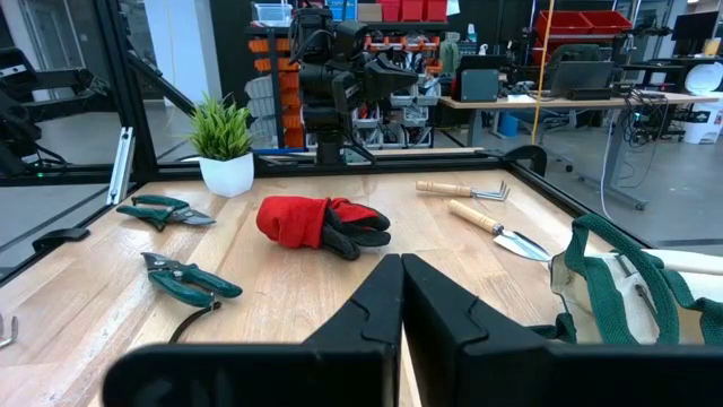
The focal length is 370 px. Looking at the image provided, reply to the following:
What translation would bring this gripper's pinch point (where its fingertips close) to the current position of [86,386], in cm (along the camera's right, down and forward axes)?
(-22.2, 12.0, 16.7)

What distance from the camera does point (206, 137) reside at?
587 mm

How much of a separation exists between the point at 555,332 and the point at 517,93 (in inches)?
98.50

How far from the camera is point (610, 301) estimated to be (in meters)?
0.239

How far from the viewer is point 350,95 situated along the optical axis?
556 millimetres

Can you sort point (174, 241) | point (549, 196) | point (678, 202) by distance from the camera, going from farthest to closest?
1. point (678, 202)
2. point (549, 196)
3. point (174, 241)

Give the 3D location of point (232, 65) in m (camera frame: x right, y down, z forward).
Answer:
(-1.594, -1.700, 4.419)

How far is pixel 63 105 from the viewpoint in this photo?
0.695 metres

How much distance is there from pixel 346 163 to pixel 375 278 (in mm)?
666

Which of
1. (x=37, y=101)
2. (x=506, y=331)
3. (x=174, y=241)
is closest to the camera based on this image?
(x=506, y=331)

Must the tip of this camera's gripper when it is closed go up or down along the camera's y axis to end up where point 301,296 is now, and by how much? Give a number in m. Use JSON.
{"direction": "down", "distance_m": 0.076}

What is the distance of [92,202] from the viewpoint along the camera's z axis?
64.3 centimetres

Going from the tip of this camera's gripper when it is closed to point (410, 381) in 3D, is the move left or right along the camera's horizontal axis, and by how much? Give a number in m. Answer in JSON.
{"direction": "right", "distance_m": 0.025}

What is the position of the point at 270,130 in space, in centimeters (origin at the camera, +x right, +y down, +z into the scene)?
(-70.2, -56.3, 276.3)

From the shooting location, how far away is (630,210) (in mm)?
2565

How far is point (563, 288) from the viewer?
11.83 inches

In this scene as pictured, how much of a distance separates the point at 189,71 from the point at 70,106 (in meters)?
4.429

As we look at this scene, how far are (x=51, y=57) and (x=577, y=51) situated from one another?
561.6 cm

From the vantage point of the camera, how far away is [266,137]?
279.0 cm

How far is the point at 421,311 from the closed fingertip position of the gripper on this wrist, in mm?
30

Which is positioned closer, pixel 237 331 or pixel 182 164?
pixel 237 331

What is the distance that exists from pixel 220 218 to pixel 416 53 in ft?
6.309

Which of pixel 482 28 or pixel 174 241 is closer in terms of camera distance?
pixel 174 241

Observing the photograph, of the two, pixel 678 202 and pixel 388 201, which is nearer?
pixel 388 201

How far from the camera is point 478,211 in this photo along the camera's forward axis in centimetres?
52.7

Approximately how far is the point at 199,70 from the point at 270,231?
15.931 feet

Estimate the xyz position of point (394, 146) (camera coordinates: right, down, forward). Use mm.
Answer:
(201, -376, 2349)
